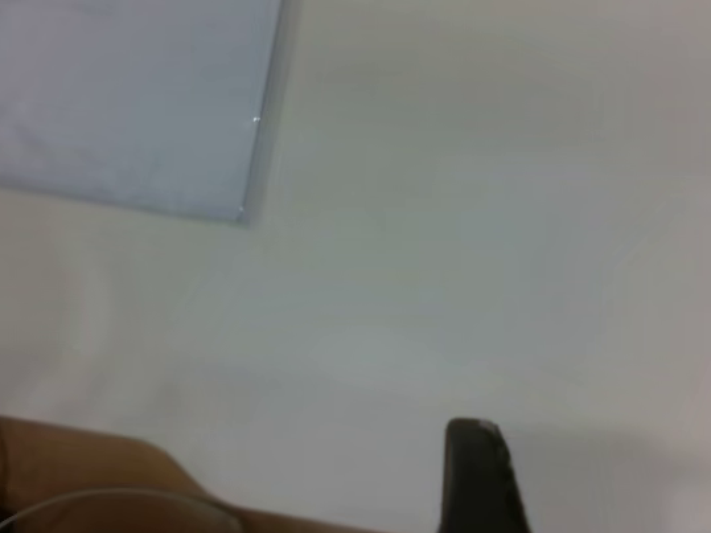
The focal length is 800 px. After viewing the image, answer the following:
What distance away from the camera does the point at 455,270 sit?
44.1 cm

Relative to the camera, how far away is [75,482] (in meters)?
1.249

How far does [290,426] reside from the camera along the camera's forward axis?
432mm

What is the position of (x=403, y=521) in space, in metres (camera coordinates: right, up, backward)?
(0.025, -0.131, -0.419)

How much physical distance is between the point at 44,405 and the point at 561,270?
29.2cm

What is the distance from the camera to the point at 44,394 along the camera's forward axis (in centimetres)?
44.4

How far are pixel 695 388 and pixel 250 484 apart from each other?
23.5 centimetres

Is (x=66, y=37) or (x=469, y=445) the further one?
(x=66, y=37)

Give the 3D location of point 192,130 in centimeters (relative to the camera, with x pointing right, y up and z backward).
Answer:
(-9.5, 7.9, -46.5)

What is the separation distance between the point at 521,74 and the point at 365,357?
182 millimetres

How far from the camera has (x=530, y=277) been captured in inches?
17.21

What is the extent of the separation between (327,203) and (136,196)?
111 millimetres

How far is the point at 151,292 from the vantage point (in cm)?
45.0

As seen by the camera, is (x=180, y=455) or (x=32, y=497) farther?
(x=32, y=497)

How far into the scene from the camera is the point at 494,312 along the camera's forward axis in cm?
43.5

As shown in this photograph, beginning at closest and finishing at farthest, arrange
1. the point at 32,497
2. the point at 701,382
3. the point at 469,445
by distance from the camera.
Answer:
the point at 469,445 → the point at 701,382 → the point at 32,497

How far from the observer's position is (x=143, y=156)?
46.4 centimetres

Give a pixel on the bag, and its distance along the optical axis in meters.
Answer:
[98,49], 0.478 meters
